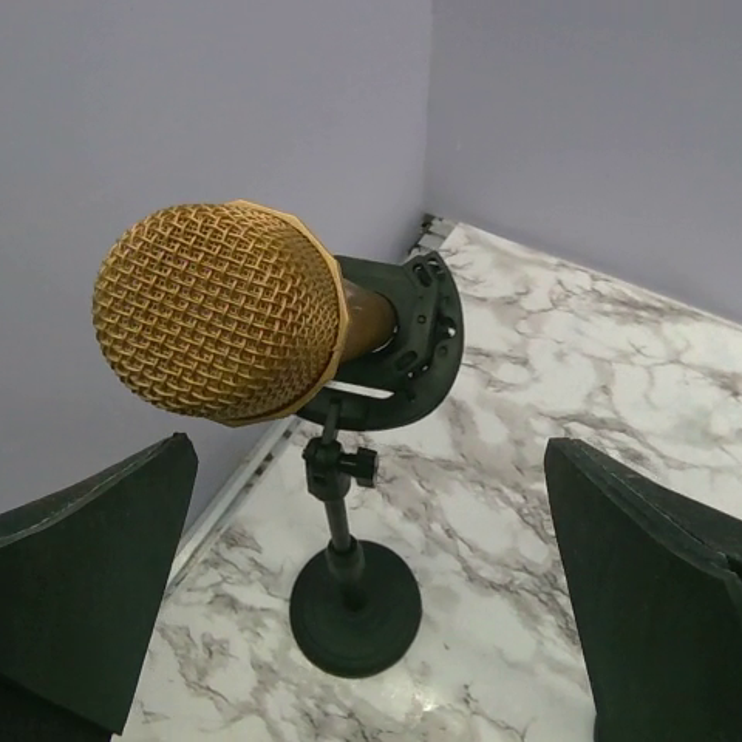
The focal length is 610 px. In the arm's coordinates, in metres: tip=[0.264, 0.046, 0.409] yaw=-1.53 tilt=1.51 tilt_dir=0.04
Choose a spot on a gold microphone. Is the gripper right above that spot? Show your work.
Gold microphone: pixel (229, 317)
Spot straight below the gripper: (375, 702)
Error right in the picture: about -0.025 m
Error up in the picture: about 0.000 m
Picture right, in the arm's axes = (cos(yaw), sin(yaw)) = (cos(-1.53), sin(-1.53)) = (0.041, -0.999)
Picture up, in the arm's axes = (-sin(yaw), cos(yaw)) = (0.999, 0.041)
Move = error right * picture right + error up * picture up = -0.025 * (0.041, -0.999) + 0.000 * (0.999, 0.041) = (-0.001, 0.025) m
Goal = tip + move = (0.264, 0.046) + (-0.001, 0.025) = (0.263, 0.071) m
Length of the move = sqrt((-0.001)^2 + 0.025^2) = 0.025 m
Lined up (within 0.02 m)? 0.025 >= 0.02, so no
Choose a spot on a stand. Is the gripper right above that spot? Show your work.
Stand: pixel (356, 606)
Spot straight below the gripper: (375, 702)
Error right in the picture: about -0.016 m
Error up in the picture: about 0.066 m
Picture right, in the arm's axes = (cos(yaw), sin(yaw)) = (cos(-1.53), sin(-1.53)) = (0.041, -0.999)
Picture up, in the arm's axes = (-sin(yaw), cos(yaw)) = (0.999, 0.041)
Move = error right * picture right + error up * picture up = -0.016 * (0.041, -0.999) + 0.066 * (0.999, 0.041) = (0.065, 0.019) m
Goal = tip + move = (0.264, 0.046) + (0.065, 0.019) = (0.329, 0.065) m
Length of the move = sqrt(0.065^2 + 0.019^2) = 0.068 m
Lined up (within 0.02 m)? 0.068 >= 0.02, so no
